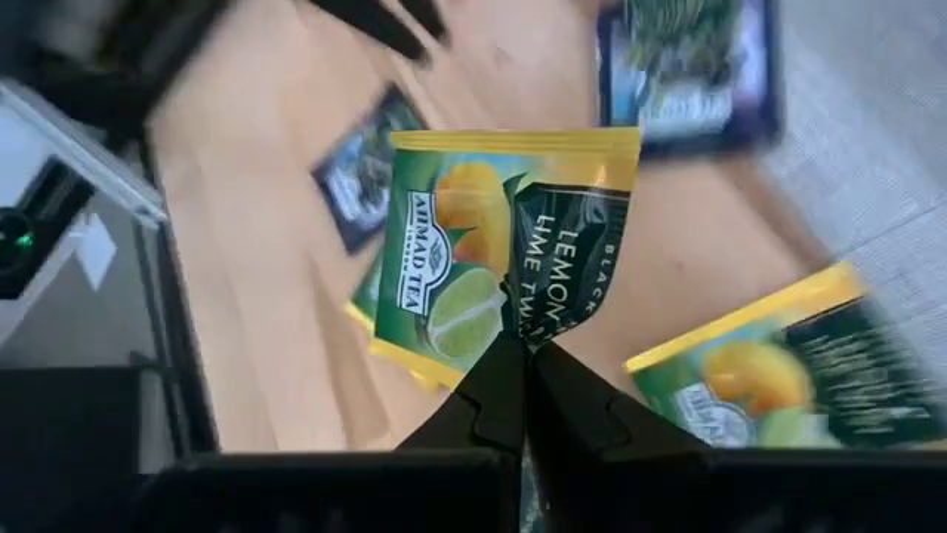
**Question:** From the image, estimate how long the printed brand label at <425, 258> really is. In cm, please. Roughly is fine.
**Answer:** 3 centimeters.

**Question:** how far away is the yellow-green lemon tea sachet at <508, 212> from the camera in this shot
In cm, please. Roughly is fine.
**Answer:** 11 centimeters.

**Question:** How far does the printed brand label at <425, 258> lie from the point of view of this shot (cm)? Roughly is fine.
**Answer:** 13 centimeters.

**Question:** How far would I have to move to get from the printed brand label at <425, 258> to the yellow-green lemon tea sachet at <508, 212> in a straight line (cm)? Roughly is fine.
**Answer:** 3 centimeters.

